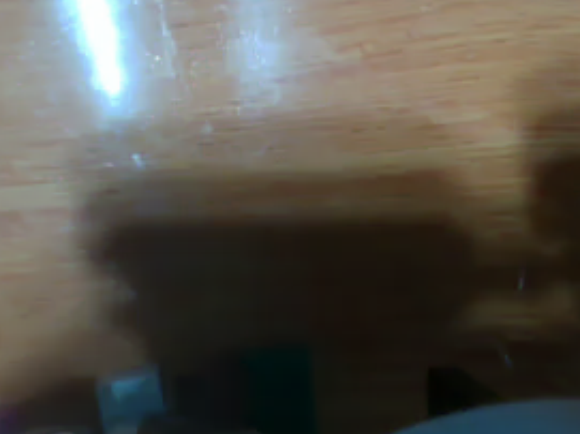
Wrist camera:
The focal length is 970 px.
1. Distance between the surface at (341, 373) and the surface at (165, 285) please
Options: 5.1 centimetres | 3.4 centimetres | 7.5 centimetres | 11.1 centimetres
5.1 centimetres
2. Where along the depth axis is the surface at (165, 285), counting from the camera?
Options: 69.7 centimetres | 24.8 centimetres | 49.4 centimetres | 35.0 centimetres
24.8 centimetres
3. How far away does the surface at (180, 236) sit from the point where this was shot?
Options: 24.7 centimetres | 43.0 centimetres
24.7 centimetres
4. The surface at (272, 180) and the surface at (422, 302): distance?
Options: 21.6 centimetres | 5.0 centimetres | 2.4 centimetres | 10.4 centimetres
5.0 centimetres
